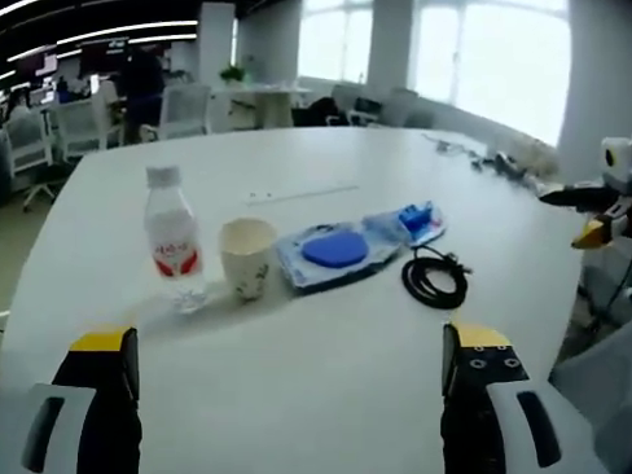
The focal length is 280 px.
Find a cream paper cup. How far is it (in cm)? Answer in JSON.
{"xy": [246, 258], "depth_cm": 28.3}
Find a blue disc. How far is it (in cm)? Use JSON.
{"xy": [334, 249], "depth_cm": 40.5}
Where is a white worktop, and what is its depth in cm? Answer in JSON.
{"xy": [358, 399], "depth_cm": 21.3}
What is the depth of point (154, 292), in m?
0.322
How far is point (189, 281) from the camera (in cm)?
27.3
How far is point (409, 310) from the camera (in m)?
0.315
